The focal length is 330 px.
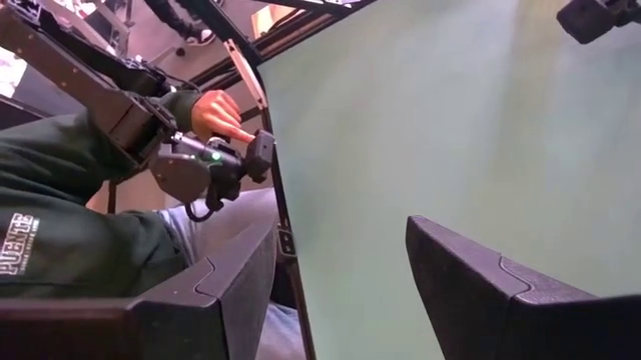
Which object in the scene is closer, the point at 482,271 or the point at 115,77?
the point at 482,271

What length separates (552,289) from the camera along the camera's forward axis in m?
0.061

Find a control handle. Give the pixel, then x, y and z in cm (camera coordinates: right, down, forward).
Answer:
[216,164], at (-12.6, -1.6, 40.4)

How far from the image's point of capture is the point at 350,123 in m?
0.597

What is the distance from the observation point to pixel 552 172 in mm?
429

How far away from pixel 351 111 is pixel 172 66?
2459 millimetres

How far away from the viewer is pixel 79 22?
75.21 inches

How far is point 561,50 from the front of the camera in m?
0.476

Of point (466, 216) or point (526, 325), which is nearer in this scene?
point (526, 325)

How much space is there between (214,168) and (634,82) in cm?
55.4

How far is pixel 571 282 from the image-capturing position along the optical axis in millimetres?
381

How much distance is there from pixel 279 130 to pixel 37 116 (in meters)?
2.635

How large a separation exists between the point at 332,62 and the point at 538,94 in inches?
14.60

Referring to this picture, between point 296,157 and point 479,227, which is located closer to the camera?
point 479,227

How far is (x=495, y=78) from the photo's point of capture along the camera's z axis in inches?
19.91

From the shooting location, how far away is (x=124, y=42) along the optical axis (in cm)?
224.0

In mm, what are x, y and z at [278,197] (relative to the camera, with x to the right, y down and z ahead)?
(-74, 38, 611)

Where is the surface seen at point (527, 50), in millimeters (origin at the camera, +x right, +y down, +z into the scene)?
(323, -196, 498)
